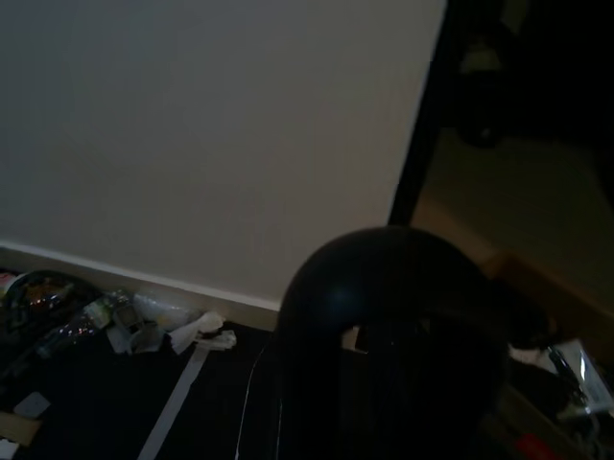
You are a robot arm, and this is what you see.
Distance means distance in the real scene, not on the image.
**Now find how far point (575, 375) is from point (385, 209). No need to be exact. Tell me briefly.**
Approximately 0.42 metres.

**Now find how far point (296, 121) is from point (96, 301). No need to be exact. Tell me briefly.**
Approximately 0.53 metres.

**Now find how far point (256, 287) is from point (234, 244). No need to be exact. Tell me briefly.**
Approximately 0.10 metres.

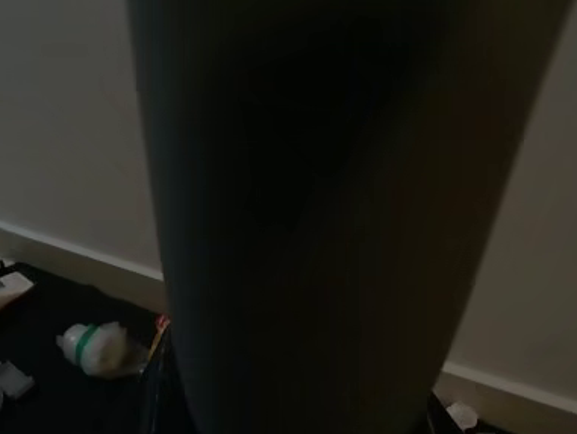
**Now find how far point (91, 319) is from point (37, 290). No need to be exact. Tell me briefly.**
Approximately 0.12 metres.

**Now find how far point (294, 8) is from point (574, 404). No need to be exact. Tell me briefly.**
Approximately 0.82 metres.

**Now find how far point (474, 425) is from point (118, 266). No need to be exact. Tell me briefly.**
Approximately 0.56 metres.

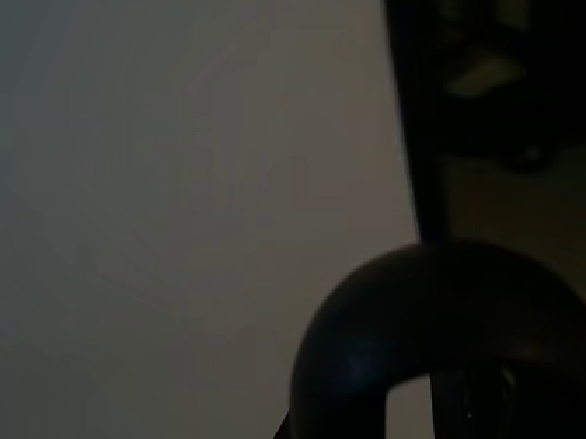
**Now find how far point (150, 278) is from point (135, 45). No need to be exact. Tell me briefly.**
Approximately 0.23 metres.

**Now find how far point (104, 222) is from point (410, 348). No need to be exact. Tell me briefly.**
Approximately 0.53 metres.

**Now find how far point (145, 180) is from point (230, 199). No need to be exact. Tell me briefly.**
Approximately 0.08 metres.

